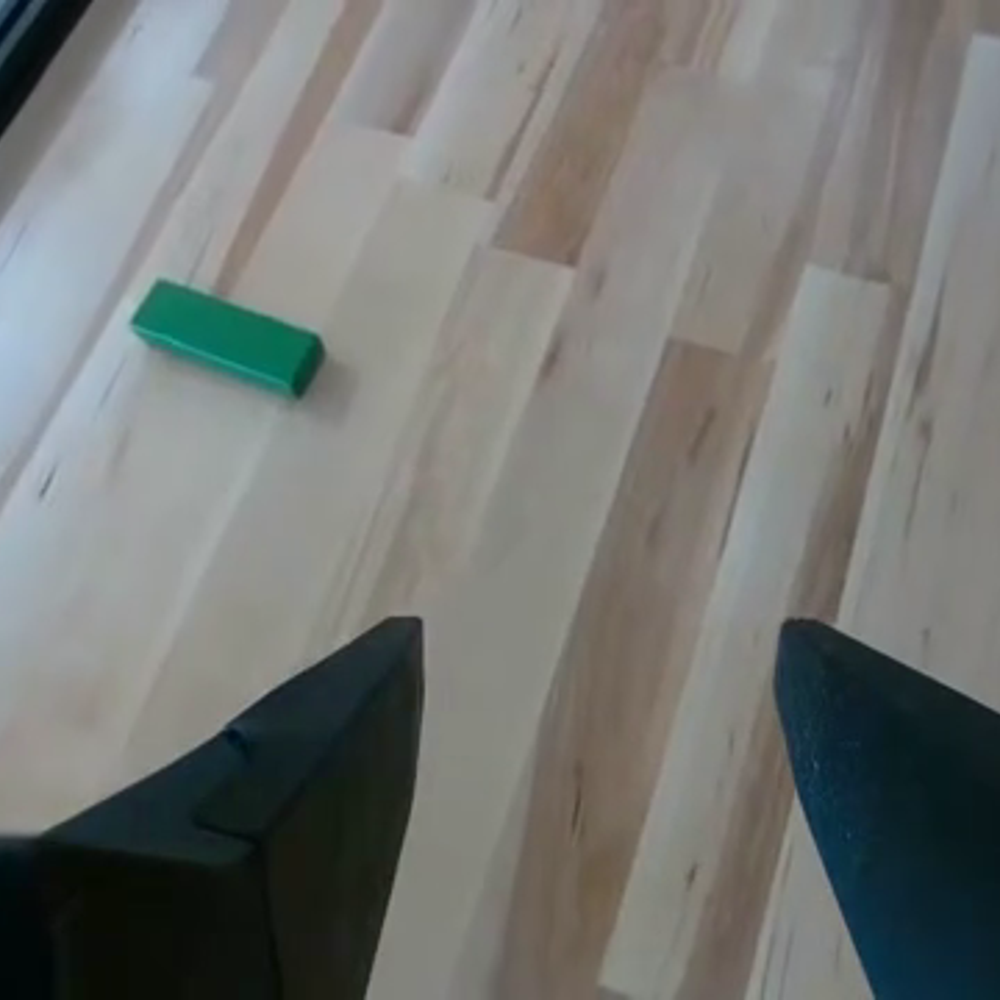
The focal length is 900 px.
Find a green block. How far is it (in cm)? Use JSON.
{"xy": [229, 337], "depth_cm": 35.4}
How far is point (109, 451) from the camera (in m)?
0.354
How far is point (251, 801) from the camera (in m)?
0.063
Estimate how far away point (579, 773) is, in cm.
30.4
